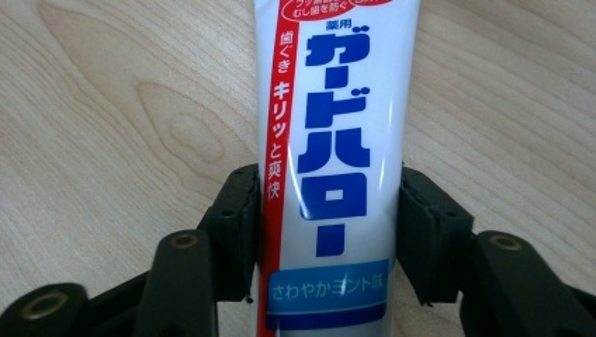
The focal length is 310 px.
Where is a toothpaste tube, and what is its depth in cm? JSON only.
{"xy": [336, 44], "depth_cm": 9.6}
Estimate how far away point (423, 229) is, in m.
0.07
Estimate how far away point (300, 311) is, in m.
0.07
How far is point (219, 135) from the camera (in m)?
0.12
